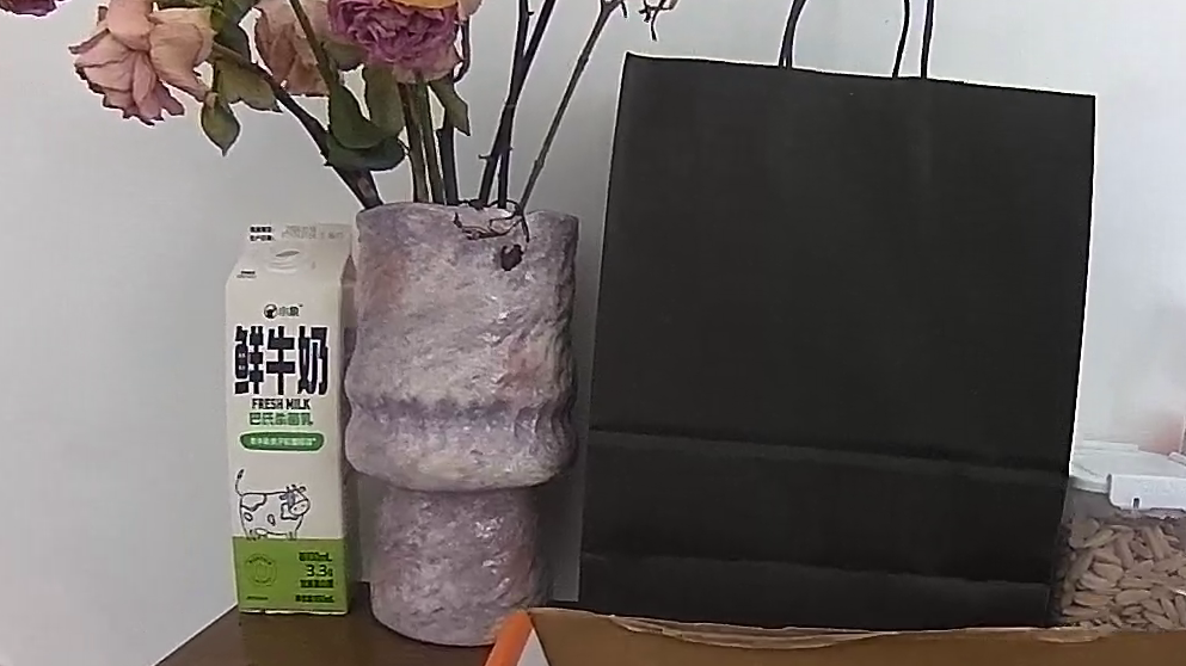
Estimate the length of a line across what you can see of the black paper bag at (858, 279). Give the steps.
Real size ≈ 24.8 cm
Opposite edges: (603, 258), (1084, 299)
Apparent size = √((1084 − 603)² + (299 − 258)²) = 483 px
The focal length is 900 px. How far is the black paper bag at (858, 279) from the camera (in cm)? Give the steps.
Distance = focal length × real size ÷ apparent size = 900 × 24.8 ÷ 483 = 46.2 cm
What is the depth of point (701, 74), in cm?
43.5
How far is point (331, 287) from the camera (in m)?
0.466
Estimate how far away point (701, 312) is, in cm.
44.8
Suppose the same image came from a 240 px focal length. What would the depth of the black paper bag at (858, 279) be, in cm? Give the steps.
Distance = focal length × real size ÷ apparent size = 240 × 24.8 ÷ 483 = 12.3 cm
